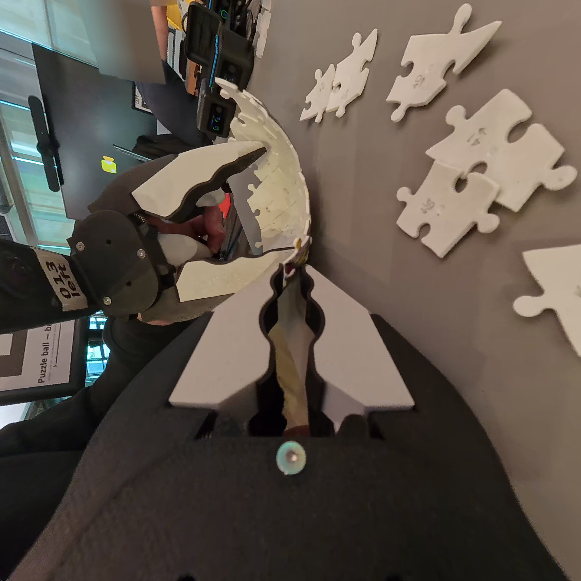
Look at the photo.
camera distance difference the spot at pixel (105, 97) vs the spot at pixel (482, 474)	2442 millimeters.
camera distance difference the spot at pixel (104, 153) vs the spot at pixel (528, 251)	2721 millimeters.
measured depth of the spot at pixel (507, 203)	71 millimeters.
spatial distance the spot at pixel (528, 251) to the spot at pixel (482, 474)	57 millimeters.
range to the spot at pixel (210, 360)	75 millimeters.
distance camera to the spot at pixel (542, 336)	66 millimeters.
